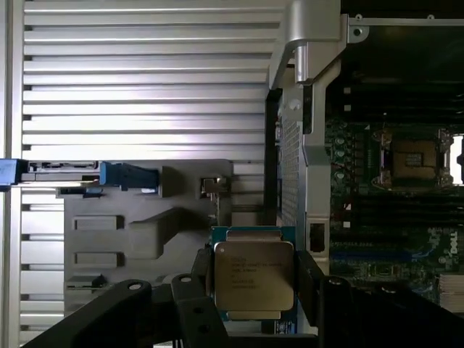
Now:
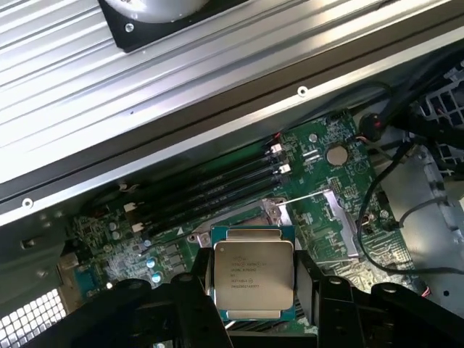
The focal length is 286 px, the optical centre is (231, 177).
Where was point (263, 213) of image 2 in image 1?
[436, 139]
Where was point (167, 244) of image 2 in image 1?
[352, 133]
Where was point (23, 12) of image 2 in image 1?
out of view
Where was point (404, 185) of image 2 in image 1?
out of view
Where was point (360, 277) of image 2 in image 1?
out of view
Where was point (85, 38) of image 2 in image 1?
out of view
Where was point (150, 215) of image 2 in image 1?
[351, 106]
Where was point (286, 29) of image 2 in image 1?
out of view
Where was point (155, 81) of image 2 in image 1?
hidden
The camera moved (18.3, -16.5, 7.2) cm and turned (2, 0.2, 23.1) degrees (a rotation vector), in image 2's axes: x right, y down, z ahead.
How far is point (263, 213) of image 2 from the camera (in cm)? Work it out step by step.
In image 1: (436, 139)
Lens distortion: small
Without the rotation = (436, 139) rotated by (-2, -0.2, -23.1) degrees = (404, 73)
Parallax in x = 404 - 263 = 141 px
Pixels from centre = 404 - 231 = 173 px
Depth = (focal length * move right - pixels from centre * move ahead) / parallax = (286 * 18.3 - 173 * 7.2) / 141 = (5233.8 - 1245.6) / 141 = 3988.2 / 141 = 28.3 cm
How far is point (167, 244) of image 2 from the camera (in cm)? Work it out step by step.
In image 1: (352, 133)
Lens distortion: small
Without the rotation = (352, 133) rotated by (-2, -0.2, -23.1) degrees = (325, 100)
Parallax in x = 325 - 167 = 158 px
Pixels from centre = 325 - 231 = 94 px
Depth = (focal length * move right - pixels from centre * move ahead) / parallax = (286 * 18.3 - 94 * 7.2) / 158 = (5233.8 - 676.8) / 158 = 4557 / 158 = 28.8 cm
